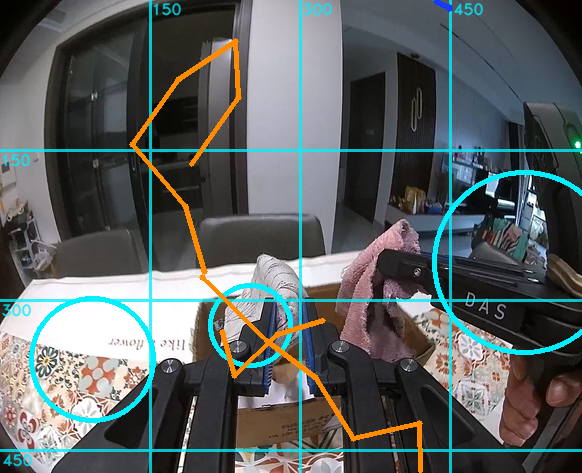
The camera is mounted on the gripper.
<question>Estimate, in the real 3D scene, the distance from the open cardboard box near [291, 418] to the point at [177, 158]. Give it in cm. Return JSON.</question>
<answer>{"answer_cm": 358}</answer>
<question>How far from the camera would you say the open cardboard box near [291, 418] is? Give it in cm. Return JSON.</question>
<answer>{"answer_cm": 15}</answer>
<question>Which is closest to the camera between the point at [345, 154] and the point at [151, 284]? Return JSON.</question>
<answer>{"answer": "point at [151, 284]"}</answer>
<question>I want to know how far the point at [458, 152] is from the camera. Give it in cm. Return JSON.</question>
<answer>{"answer_cm": 221}</answer>
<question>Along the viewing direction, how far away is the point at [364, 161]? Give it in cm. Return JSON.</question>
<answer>{"answer_cm": 285}</answer>
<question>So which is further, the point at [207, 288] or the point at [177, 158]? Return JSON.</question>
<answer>{"answer": "point at [177, 158]"}</answer>
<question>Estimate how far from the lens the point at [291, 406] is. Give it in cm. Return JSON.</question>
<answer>{"answer_cm": 14}</answer>
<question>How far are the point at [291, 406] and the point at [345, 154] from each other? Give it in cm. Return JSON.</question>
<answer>{"answer_cm": 364}</answer>
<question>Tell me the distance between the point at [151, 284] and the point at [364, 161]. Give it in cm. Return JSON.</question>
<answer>{"answer_cm": 304}</answer>
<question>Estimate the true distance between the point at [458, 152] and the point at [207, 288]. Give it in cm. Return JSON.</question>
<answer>{"answer_cm": 335}</answer>
